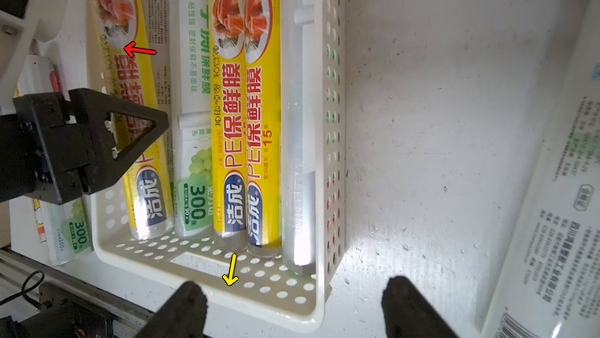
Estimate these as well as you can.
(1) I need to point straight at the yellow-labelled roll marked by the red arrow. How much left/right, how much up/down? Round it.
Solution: Shift it 0.14 m to the left and 0.05 m up.
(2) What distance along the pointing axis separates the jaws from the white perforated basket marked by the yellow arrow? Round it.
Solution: 0.09 m from the fingertips.
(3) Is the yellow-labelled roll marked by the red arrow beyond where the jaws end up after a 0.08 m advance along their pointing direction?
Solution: yes
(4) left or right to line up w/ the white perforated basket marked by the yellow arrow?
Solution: It's left for the white perforated basket marked by the yellow arrow.
